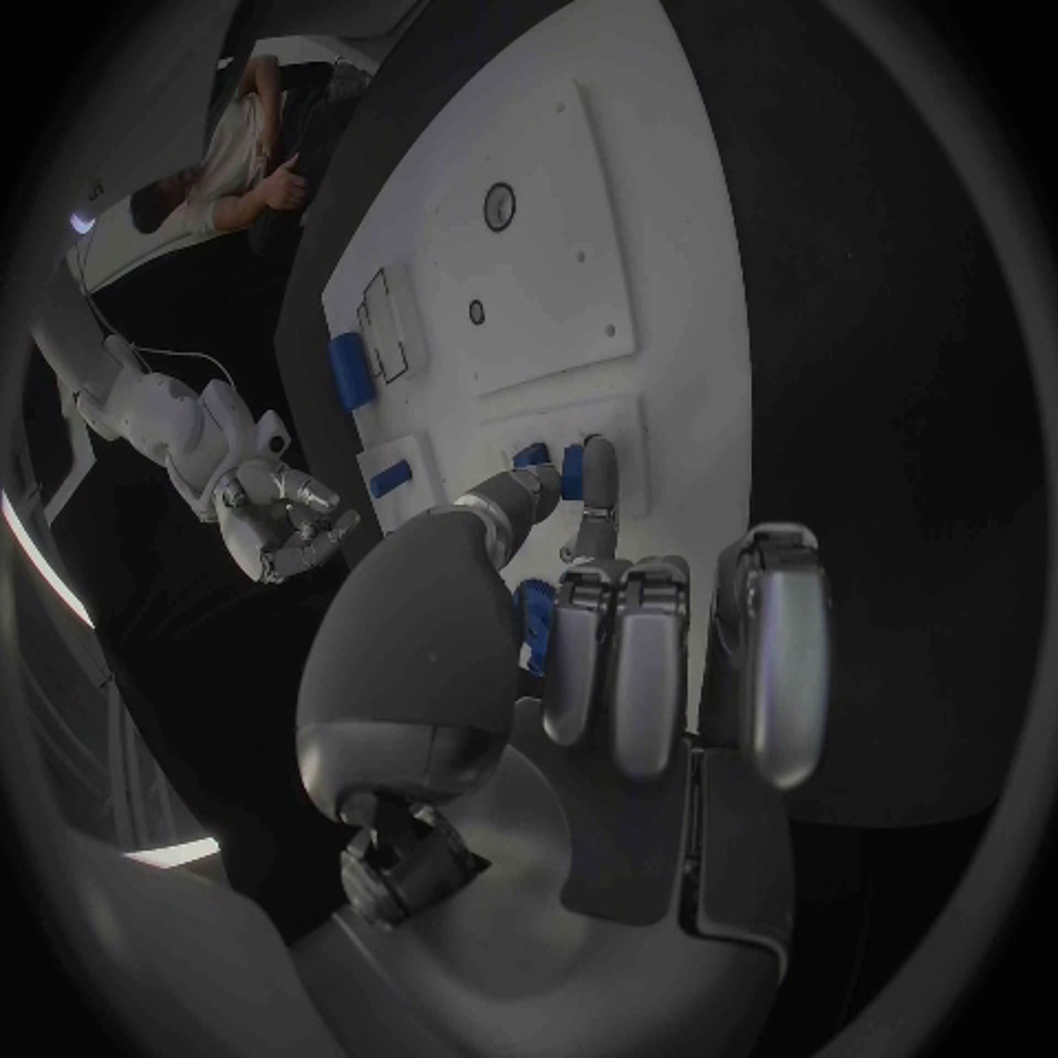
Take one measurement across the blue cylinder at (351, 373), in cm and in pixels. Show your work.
True size ≈ 5.8 cm
Edge pixels: (342, 336), (360, 404)
Size in the image = √((360 − 342)² + (404 − 336)²) = 70 px
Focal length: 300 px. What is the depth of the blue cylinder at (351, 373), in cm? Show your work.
Distance = focal length × true size / size in the image = 300 × 5.8 / 70 = 24.9 cm
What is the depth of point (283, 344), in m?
0.44
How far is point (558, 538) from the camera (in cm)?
20.4
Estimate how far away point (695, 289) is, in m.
0.10
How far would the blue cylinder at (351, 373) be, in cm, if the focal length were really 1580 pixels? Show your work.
Distance = focal length × true size / size in the image = 1580 × 5.8 / 70 = 130.9 cm
